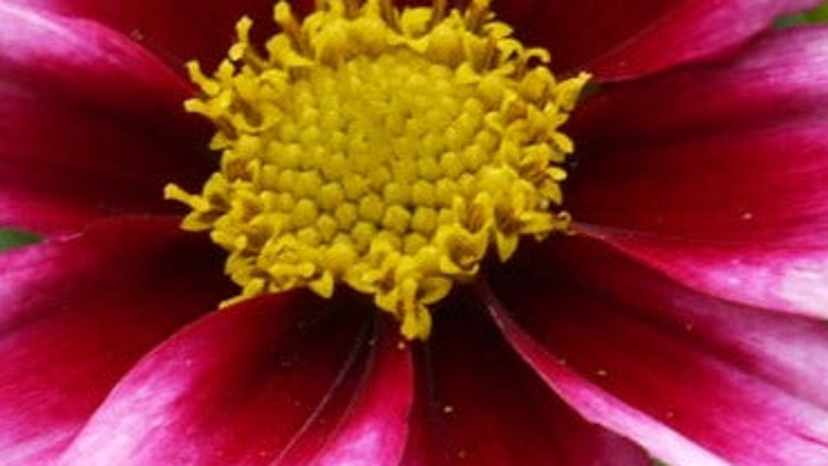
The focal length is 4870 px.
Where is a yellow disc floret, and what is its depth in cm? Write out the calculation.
Location: (379, 144)
Opposite edges: (168, 193), (576, 95)
Size in the image = sqrt((576 - 168)^2 + (193 - 95)^2) = 420 px
Physical size ≈ 1.3 cm
Depth = focal length * physical size / size in the image = 4870 * 1.3 / 420 = 15.1 cm
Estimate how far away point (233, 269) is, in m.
0.153
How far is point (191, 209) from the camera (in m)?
0.156
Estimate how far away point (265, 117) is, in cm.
15.6
